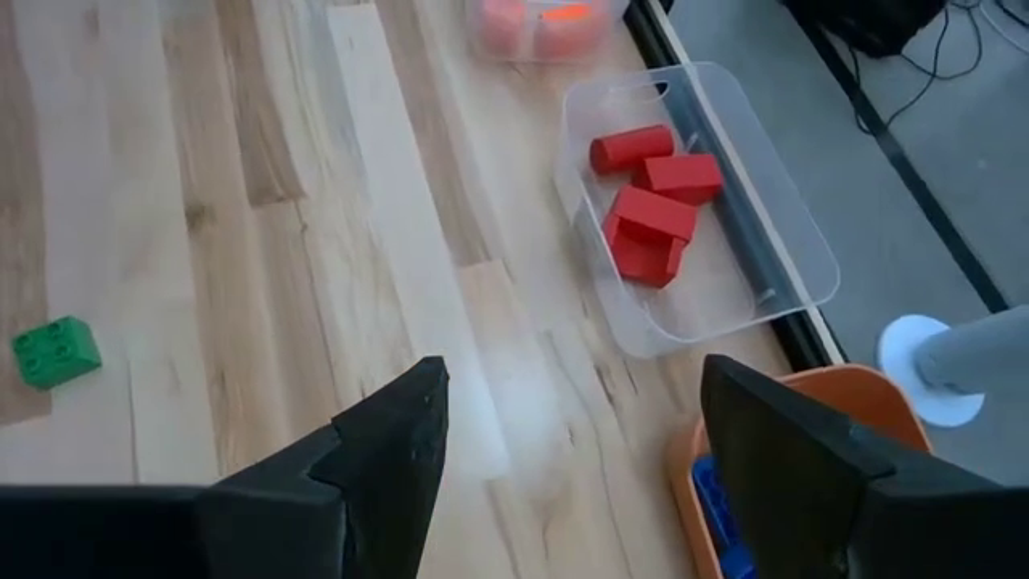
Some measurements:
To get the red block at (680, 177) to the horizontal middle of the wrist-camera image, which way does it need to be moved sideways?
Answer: left
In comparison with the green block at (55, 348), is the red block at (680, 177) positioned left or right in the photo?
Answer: right
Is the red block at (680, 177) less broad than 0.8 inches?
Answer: No.
